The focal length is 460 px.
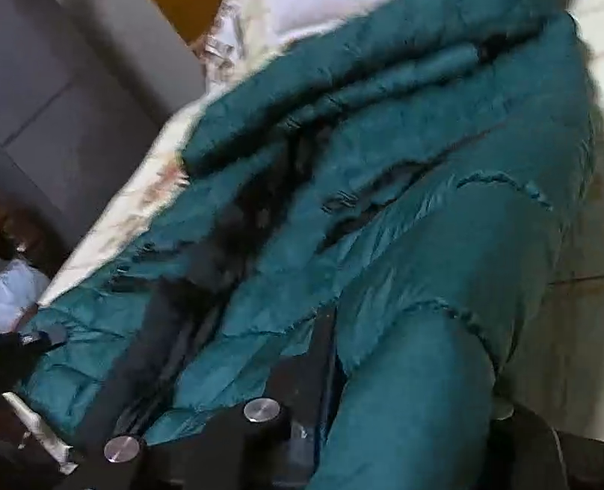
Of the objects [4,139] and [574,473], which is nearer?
[574,473]

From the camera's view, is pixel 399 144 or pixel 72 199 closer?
pixel 399 144

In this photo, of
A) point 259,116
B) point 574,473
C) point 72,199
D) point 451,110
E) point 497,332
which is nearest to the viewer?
point 574,473

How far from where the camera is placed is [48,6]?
138.1 cm

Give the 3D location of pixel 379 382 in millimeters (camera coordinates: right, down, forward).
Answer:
(14, 26, 82)

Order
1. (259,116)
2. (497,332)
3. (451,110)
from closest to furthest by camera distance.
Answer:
(497,332) < (451,110) < (259,116)

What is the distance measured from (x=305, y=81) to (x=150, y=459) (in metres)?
0.370

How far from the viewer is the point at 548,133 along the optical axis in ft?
0.513

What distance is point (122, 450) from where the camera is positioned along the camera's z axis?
0.076 metres

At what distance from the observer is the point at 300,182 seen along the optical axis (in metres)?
0.346

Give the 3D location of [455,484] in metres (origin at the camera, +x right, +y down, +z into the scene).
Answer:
(0.024, 0.041, 0.067)

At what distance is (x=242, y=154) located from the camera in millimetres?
460

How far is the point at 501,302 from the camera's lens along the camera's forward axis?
99mm

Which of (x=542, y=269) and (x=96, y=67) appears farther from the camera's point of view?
(x=96, y=67)

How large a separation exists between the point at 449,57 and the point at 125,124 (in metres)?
1.560

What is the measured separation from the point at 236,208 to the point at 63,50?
152.7 cm

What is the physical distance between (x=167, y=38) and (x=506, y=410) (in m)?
1.917

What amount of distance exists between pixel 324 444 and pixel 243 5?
4.266 feet

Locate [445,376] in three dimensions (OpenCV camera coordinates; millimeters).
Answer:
(26, 24, 80)

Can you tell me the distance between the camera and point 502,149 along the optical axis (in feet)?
0.479

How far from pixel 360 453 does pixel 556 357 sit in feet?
0.388

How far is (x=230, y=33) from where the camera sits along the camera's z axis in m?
1.191

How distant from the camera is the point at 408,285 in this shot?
10.3 cm
